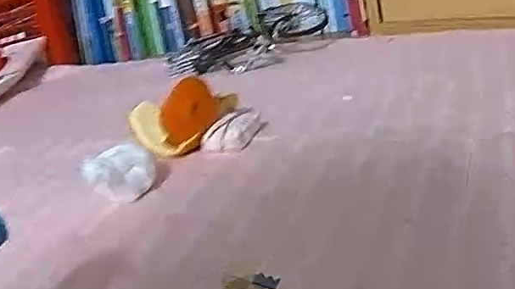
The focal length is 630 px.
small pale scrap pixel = 233,134
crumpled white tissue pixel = 123,172
